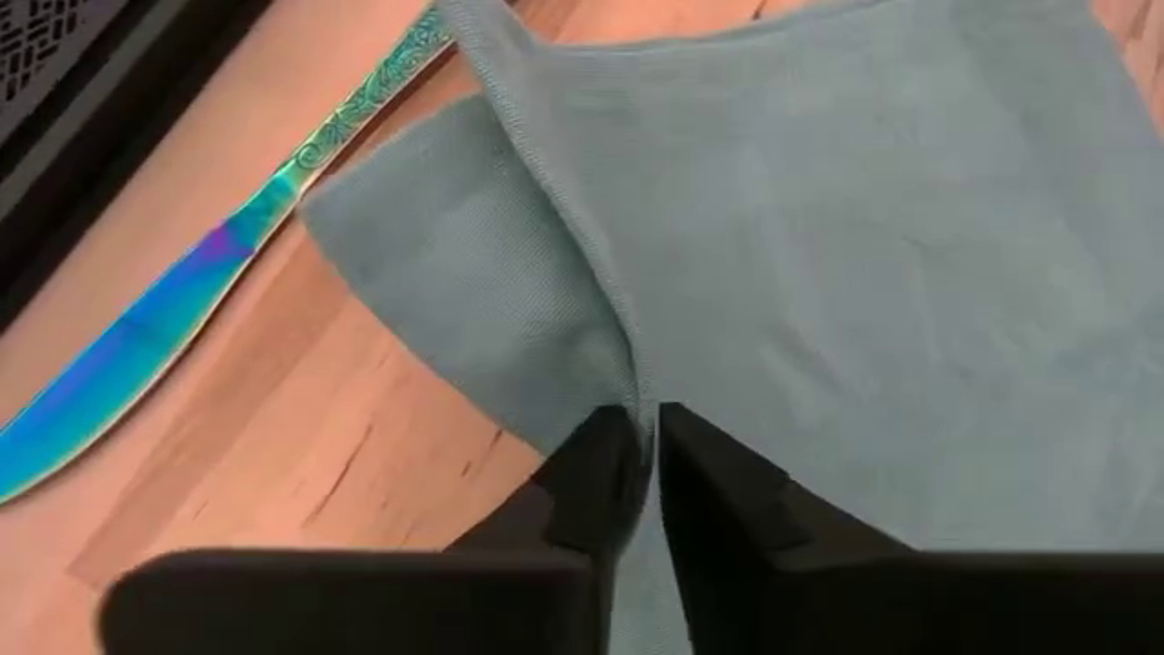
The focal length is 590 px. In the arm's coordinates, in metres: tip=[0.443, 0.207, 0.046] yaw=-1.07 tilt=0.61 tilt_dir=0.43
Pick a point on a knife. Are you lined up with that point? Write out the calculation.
Knife: pixel (70, 415)
Going straight down, the gripper lands at: (620, 450)
Error right in the picture ≈ -0.140 m
Error up in the picture ≈ 0.009 m
Picture right, in the arm's axes = (cos(yaw), sin(yaw)) = (cos(-1.07), sin(-1.07)) = (0.480, -0.877)
Picture up, in the arm's axes = (-sin(yaw), cos(yaw)) = (0.877, 0.480)
Move = error right · picture right + error up · picture up = -0.140 · (0.480, -0.877) + 0.009 · (0.877, 0.480) = (-0.059, 0.127) m
Goal = tip + move = (0.443, 0.207) + (-0.059, 0.127) = (0.384, 0.334) m
Length of the move = √((-0.059)² + 0.127²) = 0.140 m
Lined up (within 0.02 m)? 0.140 ≥ 0.02, so no
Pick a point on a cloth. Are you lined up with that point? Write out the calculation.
Cloth: pixel (797, 224)
Going straight down, the gripper lands at: (620, 450)
Error right in the picture ≈ 0.048 m
Error up in the picture ≈ 0.059 m
Picture right, in the arm's axes = (cos(yaw), sin(yaw)) = (cos(-1.07), sin(-1.07)) = (0.480, -0.877)
Picture up, in the arm's axes = (-sin(yaw), cos(yaw)) = (0.877, 0.480)
Move = error right · picture right + error up · picture up = 0.048 · (0.480, -0.877) + 0.059 · (0.877, 0.480) = (0.075, -0.014) m
Goal = tip + move = (0.443, 0.207) + (0.075, -0.014) = (0.518, 0.193) m
Length of the move = √(0.075² + (-0.014)²) = 0.076 m
Lined up (within 0.02 m)? 0.076 ≥ 0.02, so no
